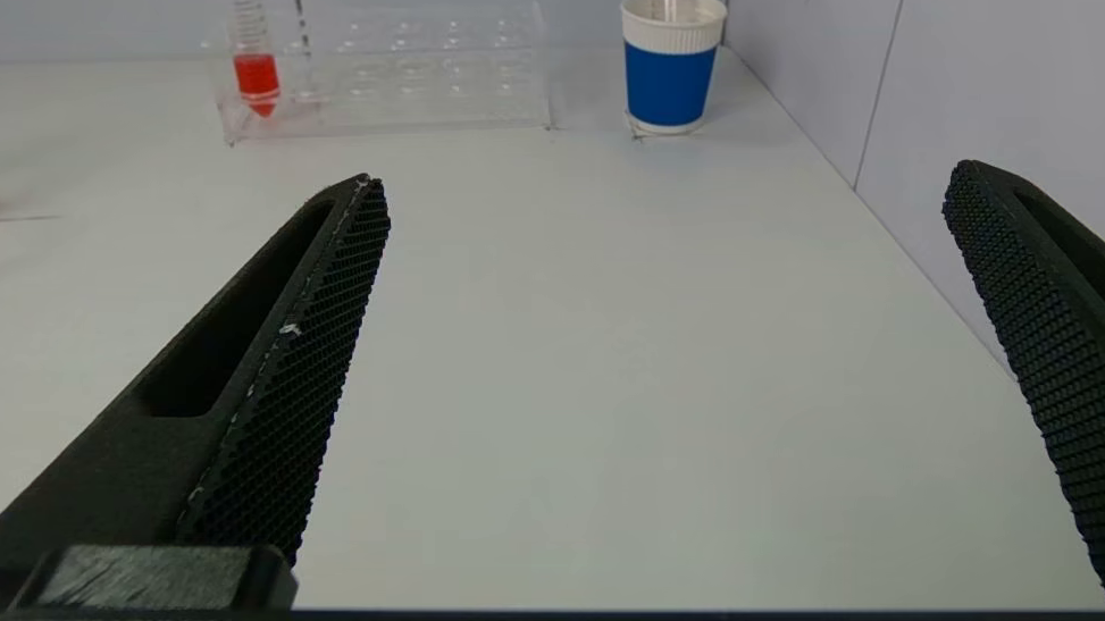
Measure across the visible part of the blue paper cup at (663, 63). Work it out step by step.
True size ≈ 6.3 cm
Edges: (626, 63), (713, 63)
Size in pixels = 713 − 626 = 87 px
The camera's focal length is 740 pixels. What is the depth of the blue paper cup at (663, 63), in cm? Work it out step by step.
Distance from the camera = focal length × true size / size in pixels = 740 × 6.3 / 87 = 53.6 cm
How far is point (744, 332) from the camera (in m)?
0.379
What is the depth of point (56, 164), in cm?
49.6
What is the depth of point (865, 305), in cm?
40.0
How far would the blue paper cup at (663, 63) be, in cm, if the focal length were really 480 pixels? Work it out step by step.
Distance from the camera = focal length × true size / size in pixels = 480 × 6.3 / 87 = 34.8 cm
